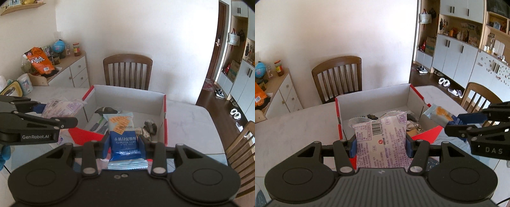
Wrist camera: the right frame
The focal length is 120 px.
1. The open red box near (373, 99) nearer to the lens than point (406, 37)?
yes
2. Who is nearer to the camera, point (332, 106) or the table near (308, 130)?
the table near (308, 130)
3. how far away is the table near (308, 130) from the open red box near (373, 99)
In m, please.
approximately 0.28m
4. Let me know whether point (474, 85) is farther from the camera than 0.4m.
yes
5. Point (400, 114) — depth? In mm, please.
approximately 147mm
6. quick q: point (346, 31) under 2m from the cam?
yes
